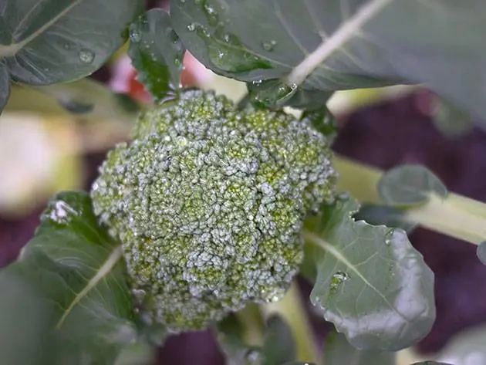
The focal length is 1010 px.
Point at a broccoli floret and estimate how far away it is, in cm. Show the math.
Pixel: (211, 206)
Edges: (140, 296), (288, 116)
Span in the image = √((288 - 140)² + (296 - 116)²) = 233 px
Physical span ≈ 10.9 cm
Depth = focal length · physical span / span in the image = 1010 · 10.9 / 233 = 47.2 cm
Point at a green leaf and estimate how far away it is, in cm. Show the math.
Pixel: (369, 280)
Edges: (322, 207), (412, 343)
Span in the image = √((412 - 322)² + (343 - 207)²) = 163 px
Physical span ≈ 7.1 cm
Depth = focal length · physical span / span in the image = 1010 · 7.1 / 163 = 44.0 cm
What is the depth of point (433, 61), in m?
0.391
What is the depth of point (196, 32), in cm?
45.9
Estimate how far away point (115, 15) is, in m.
0.468
